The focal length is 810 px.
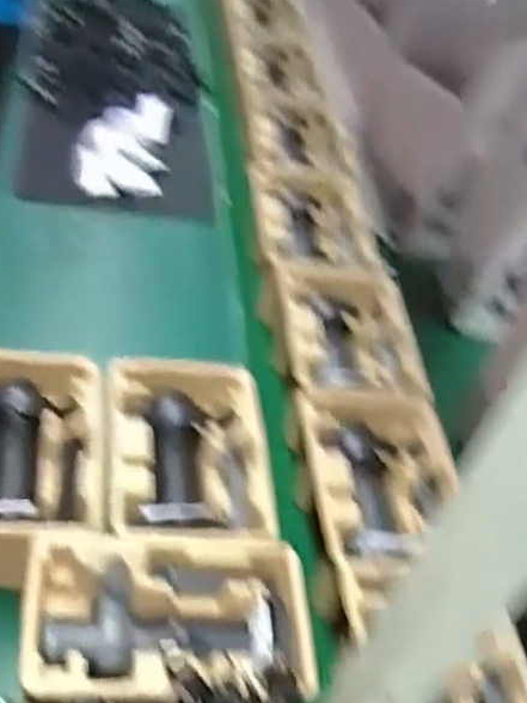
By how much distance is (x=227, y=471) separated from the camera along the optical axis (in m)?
0.805

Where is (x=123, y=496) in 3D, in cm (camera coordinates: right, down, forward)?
(-12.8, 13.3, 72.2)

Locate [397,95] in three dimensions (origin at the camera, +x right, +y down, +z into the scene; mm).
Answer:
(216, -406, 1506)

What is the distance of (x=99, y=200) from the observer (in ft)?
4.154

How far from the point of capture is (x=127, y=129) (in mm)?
1372

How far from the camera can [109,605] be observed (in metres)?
0.639

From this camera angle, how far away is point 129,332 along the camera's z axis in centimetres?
128.0

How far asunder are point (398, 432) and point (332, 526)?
183mm

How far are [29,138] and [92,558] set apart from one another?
79.2cm

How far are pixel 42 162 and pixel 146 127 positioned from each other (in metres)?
0.198

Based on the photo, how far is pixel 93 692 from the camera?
0.557 meters

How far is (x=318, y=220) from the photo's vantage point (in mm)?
1161

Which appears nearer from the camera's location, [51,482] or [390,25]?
[51,482]

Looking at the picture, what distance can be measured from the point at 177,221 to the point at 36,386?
0.539 metres

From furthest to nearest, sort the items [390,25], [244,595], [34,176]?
1. [390,25]
2. [34,176]
3. [244,595]

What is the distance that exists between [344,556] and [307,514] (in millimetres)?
137

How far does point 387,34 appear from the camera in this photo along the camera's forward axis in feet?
4.505

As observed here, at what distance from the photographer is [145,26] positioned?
1.788 meters

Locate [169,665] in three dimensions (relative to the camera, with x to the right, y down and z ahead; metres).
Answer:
(-0.067, 0.225, 0.548)

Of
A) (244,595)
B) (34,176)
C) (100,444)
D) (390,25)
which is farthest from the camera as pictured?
(390,25)

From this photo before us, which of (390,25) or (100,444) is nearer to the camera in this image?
(100,444)

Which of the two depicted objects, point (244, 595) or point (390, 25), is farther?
point (390, 25)

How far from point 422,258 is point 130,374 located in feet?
1.905
